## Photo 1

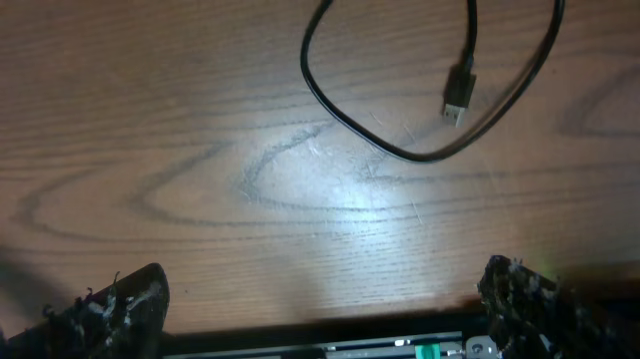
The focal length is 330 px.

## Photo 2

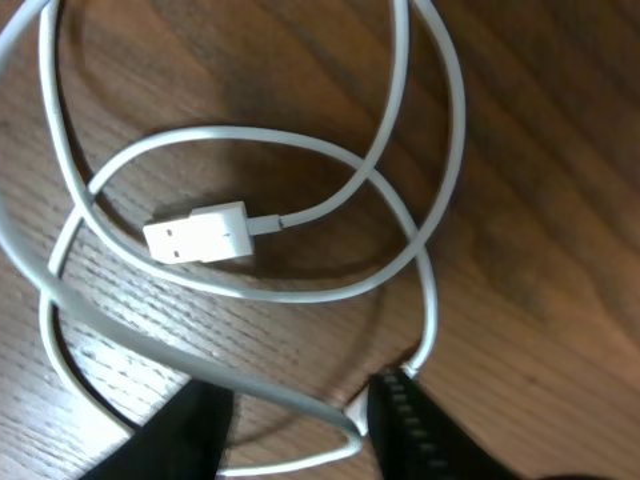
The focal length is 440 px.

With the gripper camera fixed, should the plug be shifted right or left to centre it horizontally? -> Right
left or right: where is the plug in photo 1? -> Right
